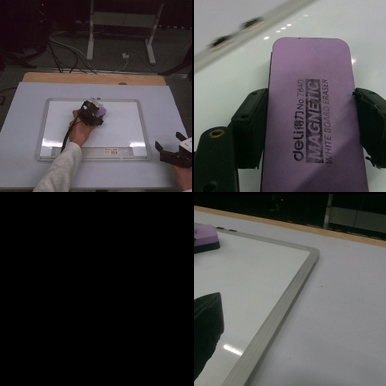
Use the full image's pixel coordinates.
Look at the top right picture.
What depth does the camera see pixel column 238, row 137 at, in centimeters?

Its depth is about 6.9 cm.

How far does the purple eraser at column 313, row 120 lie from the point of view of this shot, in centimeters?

That's 8.4 cm.

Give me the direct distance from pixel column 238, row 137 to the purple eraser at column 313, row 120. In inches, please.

Approximately 1.4 in.

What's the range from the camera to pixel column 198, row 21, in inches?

Approximately 7.4 in.

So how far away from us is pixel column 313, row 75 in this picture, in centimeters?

Looks like 9.4 cm.

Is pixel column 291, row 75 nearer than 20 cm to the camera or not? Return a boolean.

True

